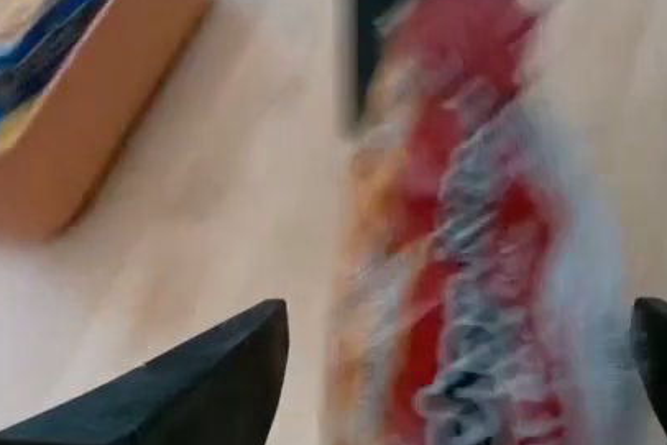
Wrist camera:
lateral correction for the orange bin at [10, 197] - left
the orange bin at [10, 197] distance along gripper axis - 11.2 cm
